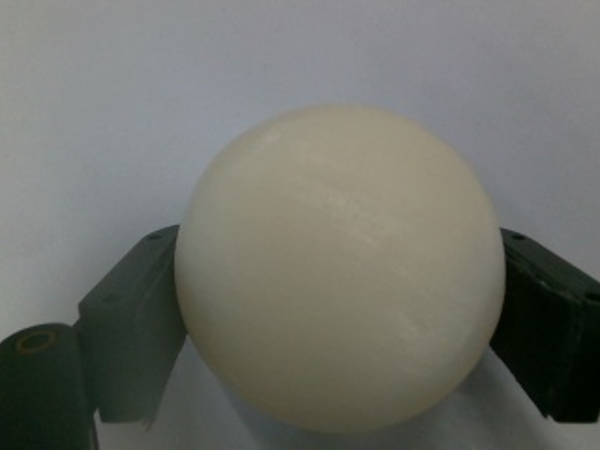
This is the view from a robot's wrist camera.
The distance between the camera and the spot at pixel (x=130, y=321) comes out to 0.06 meters.
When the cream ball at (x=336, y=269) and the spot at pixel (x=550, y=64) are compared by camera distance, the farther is the spot at pixel (x=550, y=64).
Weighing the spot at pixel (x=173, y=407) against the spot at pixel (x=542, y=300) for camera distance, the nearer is the spot at pixel (x=542, y=300).
